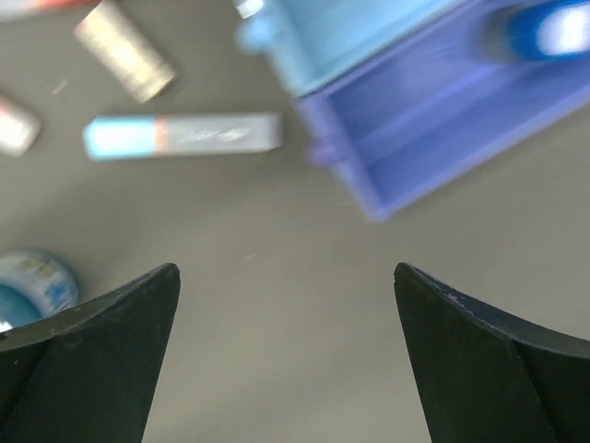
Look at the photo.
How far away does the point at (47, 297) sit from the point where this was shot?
around 24.0 centimetres

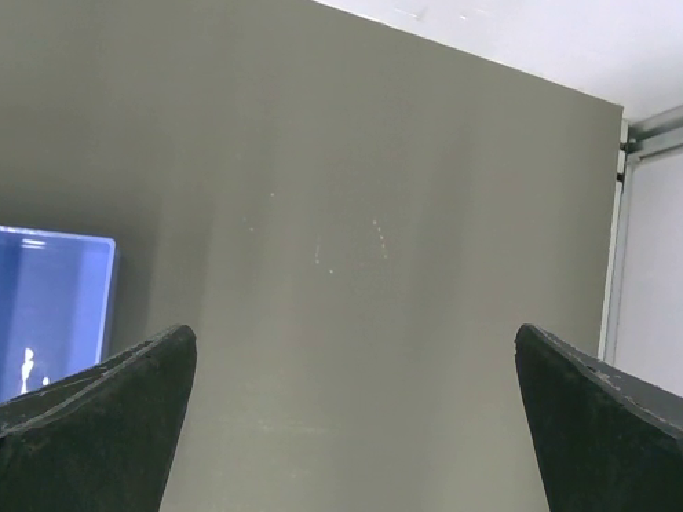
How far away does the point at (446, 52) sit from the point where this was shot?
around 42.3 centimetres

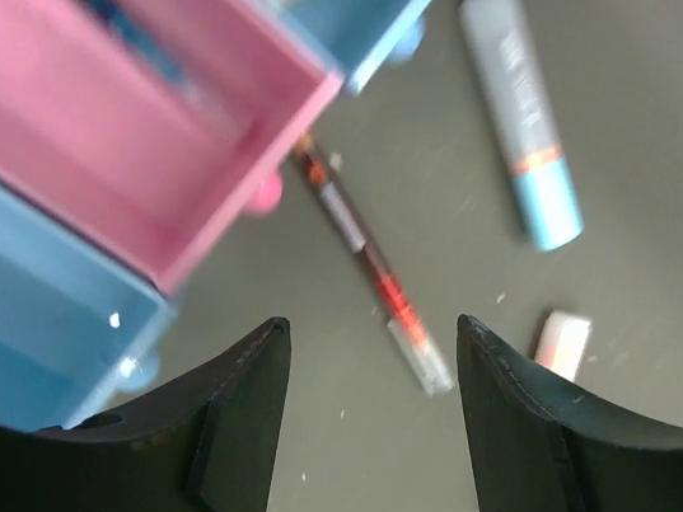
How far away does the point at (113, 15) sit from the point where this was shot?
around 18.1 centimetres

